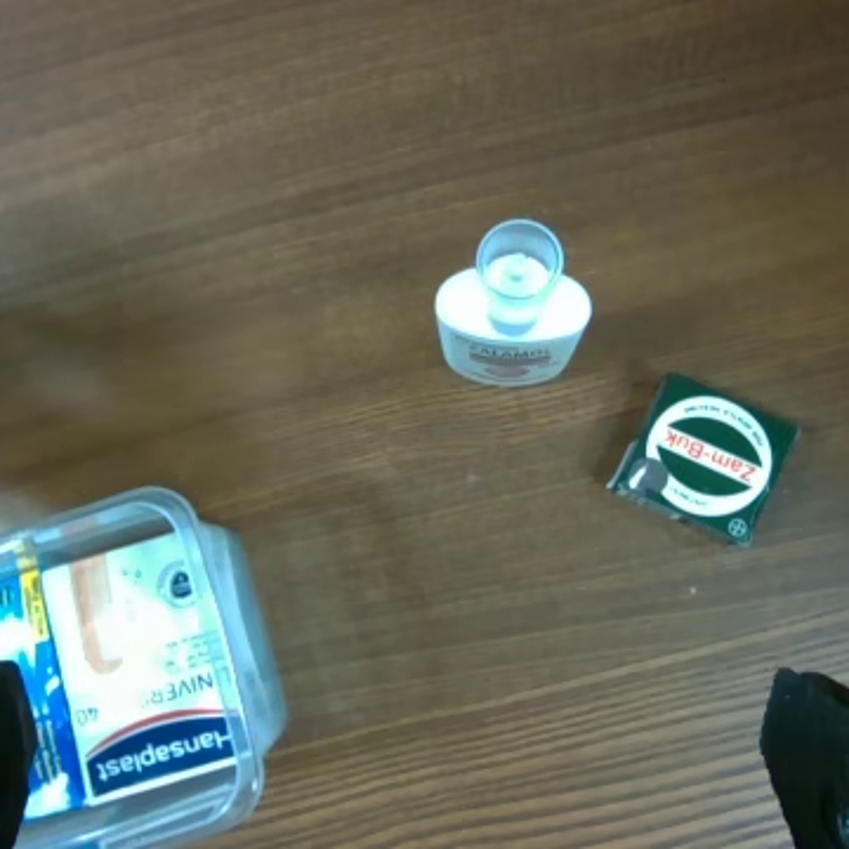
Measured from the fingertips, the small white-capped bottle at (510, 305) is 8 inches away.
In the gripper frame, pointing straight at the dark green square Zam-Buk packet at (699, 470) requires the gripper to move down.
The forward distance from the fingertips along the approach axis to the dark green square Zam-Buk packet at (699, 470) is 10 inches.
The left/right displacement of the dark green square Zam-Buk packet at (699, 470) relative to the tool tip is 5 inches right.
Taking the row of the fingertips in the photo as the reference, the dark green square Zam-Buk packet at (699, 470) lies above it.
